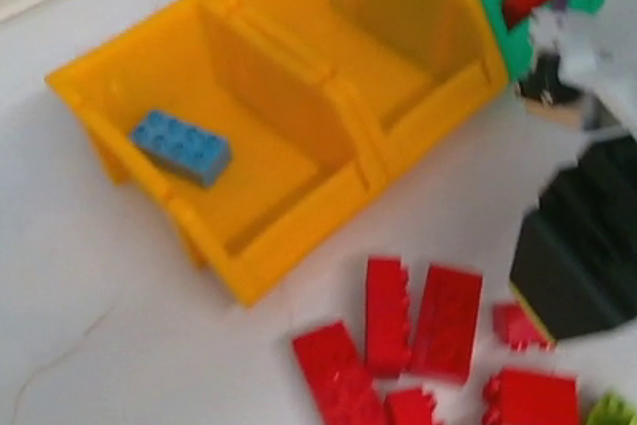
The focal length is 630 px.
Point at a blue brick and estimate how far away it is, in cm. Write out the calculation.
Position in the image: (179, 145)
Endpoints: (137, 126), (224, 167)
Size in the image = √((224 - 137)² + (167 - 126)²) = 96 px
Actual size ≈ 6.6 cm
Depth = focal length · actual size / size in the image = 630 · 6.6 / 96 = 43.3 cm
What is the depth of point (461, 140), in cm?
44.4
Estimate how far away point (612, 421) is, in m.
0.305
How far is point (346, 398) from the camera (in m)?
0.330
